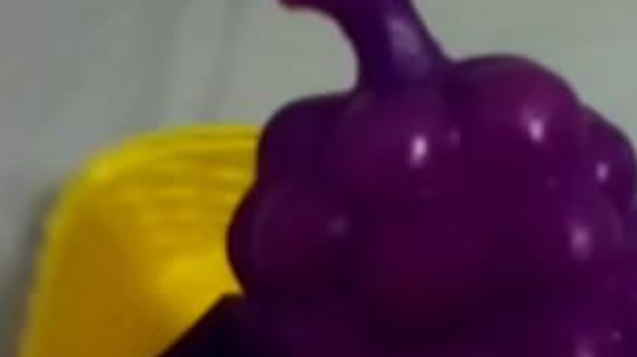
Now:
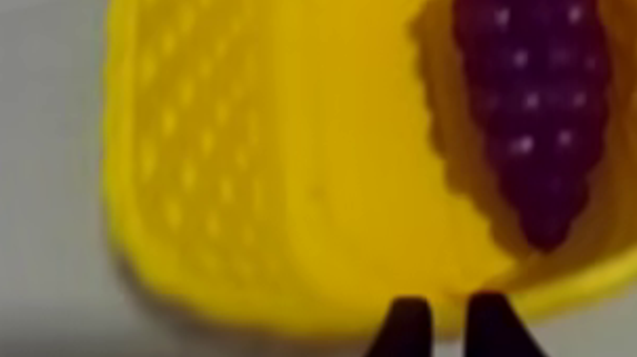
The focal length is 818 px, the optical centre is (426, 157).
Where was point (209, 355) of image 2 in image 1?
out of view
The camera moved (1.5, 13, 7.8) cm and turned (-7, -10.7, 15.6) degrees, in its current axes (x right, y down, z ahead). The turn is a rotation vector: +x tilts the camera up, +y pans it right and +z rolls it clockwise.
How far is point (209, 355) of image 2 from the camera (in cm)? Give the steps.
In image 1: out of view, so can't triangulate
Depth ~ 31.5 cm
